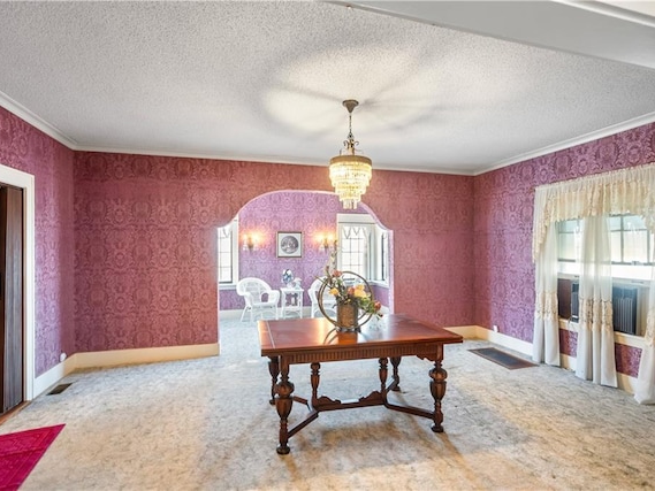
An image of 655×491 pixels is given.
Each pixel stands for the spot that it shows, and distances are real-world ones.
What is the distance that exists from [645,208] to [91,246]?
19.2 ft

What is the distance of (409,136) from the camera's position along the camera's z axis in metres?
3.79

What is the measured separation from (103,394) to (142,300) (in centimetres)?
127

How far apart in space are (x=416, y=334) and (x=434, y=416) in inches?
25.2

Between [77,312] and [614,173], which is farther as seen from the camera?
[77,312]

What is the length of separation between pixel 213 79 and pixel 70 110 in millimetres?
1560

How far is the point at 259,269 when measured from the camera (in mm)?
7618

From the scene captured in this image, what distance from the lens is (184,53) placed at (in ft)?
7.01

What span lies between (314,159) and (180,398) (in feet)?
10.8

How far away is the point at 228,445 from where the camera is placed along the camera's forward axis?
96.6 inches

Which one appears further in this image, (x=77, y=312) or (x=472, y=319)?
(x=472, y=319)

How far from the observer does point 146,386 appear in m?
3.50

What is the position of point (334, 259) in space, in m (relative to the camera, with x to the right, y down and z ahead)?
(0.06, 0.11, 2.82)

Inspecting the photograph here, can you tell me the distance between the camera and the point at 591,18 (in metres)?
1.18

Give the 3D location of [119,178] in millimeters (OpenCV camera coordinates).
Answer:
(-2560, -821, 4252)

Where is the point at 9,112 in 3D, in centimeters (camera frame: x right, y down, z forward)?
(-264, -111, 287)

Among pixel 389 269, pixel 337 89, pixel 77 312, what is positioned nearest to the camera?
pixel 337 89

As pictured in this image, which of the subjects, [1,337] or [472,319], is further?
[472,319]

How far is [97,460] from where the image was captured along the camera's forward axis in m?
2.28

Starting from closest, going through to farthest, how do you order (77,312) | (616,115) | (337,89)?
(337,89) → (616,115) → (77,312)

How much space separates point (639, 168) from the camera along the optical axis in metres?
3.28

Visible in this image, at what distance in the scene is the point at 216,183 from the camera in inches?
180

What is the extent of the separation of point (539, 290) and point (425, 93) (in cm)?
300
